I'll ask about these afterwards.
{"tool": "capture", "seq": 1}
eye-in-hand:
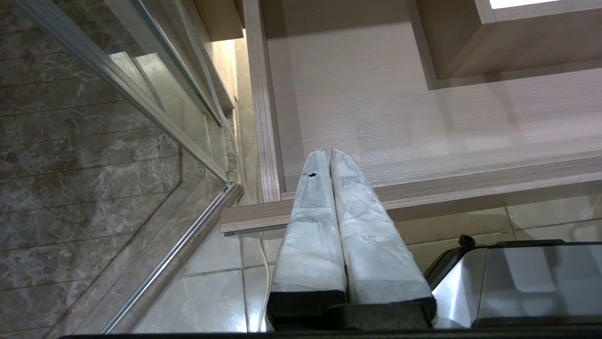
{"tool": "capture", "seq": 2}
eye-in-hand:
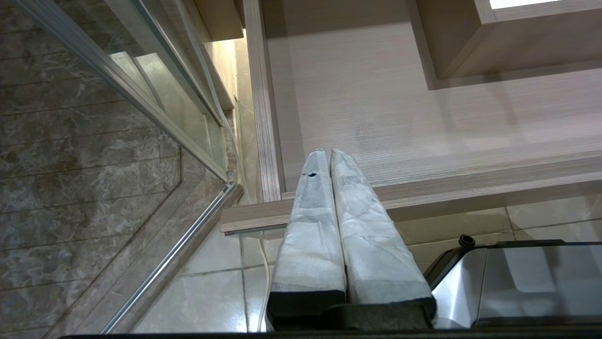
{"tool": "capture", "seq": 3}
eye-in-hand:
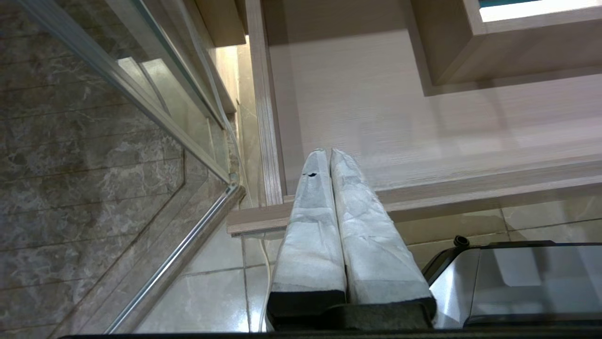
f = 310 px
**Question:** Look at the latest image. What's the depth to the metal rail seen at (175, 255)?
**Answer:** around 61.6cm

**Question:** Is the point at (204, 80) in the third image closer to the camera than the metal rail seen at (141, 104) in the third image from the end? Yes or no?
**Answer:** no

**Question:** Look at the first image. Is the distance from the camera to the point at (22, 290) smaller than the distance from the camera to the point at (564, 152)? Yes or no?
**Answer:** no

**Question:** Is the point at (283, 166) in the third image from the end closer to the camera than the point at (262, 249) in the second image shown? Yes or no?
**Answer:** yes

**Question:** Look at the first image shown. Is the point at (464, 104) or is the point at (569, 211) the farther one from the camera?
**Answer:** the point at (569, 211)

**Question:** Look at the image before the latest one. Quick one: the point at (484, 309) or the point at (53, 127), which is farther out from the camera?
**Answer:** the point at (53, 127)

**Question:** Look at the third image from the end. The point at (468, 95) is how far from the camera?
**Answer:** around 44.6cm

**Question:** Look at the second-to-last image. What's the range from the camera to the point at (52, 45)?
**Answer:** around 71.8cm

